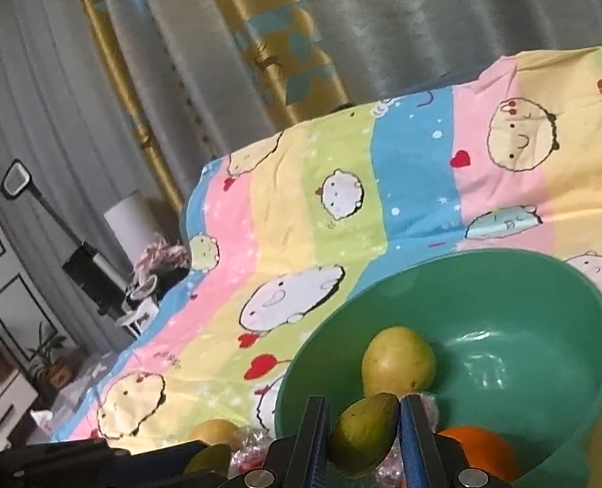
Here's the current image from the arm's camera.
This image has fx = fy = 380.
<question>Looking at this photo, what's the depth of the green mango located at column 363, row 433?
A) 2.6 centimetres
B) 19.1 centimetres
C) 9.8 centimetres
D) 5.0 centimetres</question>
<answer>C)</answer>
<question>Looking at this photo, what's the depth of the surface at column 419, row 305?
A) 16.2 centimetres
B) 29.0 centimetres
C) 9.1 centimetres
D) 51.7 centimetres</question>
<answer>B)</answer>
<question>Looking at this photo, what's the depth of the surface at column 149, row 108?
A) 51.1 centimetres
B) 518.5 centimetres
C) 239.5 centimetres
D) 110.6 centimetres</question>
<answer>D)</answer>
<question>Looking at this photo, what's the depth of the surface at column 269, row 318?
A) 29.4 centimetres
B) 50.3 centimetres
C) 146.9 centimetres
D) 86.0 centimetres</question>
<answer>B)</answer>
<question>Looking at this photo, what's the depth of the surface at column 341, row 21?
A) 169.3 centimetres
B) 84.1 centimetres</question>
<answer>B)</answer>
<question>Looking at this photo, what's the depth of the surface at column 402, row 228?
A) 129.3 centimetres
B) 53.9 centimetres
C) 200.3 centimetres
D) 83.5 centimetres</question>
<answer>B)</answer>
